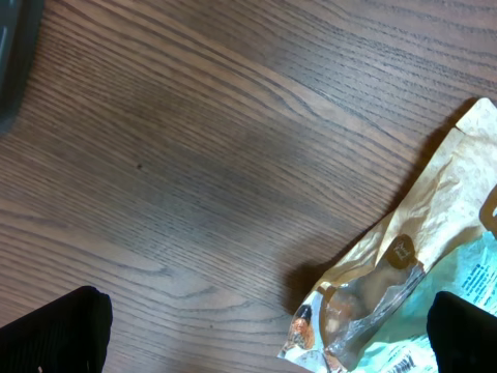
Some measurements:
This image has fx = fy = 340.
Do I correct left or right to get aligned with the teal pack seen at x=475, y=274?
right
what's the forward distance to the teal pack seen at x=475, y=274 from the fingertips along the gripper's pointing direction
(in centimeters) Leave out the unit.
8.5
